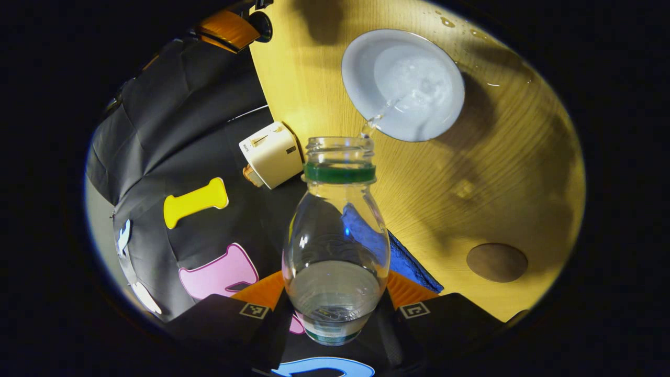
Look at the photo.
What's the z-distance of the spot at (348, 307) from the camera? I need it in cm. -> It's about 7.1 centimetres away.
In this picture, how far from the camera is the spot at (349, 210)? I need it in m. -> About 0.079 metres.
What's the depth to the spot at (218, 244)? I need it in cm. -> It's about 38.0 centimetres away.
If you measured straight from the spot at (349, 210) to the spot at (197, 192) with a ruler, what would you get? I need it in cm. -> That's roughly 60.2 centimetres.
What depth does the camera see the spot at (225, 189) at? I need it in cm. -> The spot at (225, 189) sits about 47.4 centimetres away.
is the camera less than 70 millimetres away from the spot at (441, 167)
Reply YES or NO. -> NO
